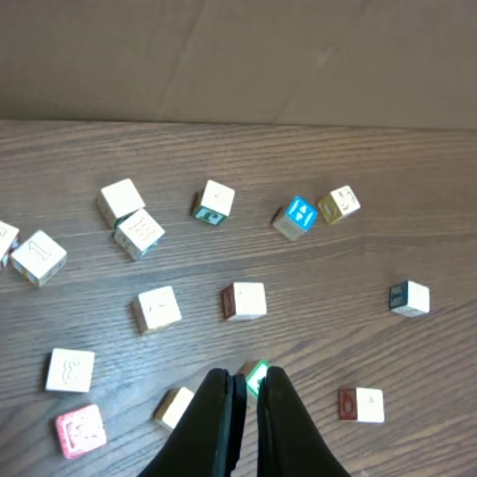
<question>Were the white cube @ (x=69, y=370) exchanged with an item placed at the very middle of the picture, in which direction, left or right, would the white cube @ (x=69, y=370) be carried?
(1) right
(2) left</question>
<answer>1</answer>
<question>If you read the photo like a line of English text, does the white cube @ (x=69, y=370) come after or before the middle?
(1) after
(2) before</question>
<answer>2</answer>
